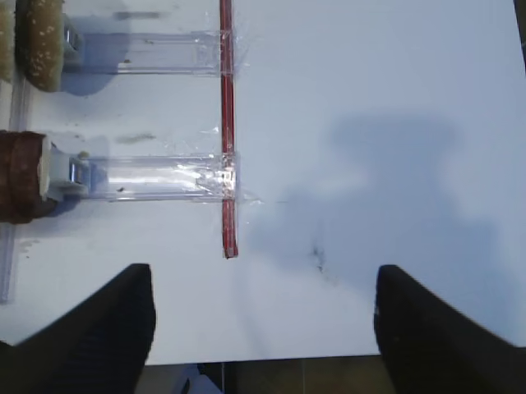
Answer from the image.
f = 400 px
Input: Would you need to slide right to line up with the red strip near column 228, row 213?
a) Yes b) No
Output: b)
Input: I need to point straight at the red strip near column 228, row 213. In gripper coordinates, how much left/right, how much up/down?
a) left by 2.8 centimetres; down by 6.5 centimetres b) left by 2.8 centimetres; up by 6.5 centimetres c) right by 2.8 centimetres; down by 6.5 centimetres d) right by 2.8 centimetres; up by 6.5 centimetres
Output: a)
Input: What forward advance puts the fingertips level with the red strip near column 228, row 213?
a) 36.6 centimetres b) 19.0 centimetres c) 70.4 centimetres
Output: b)
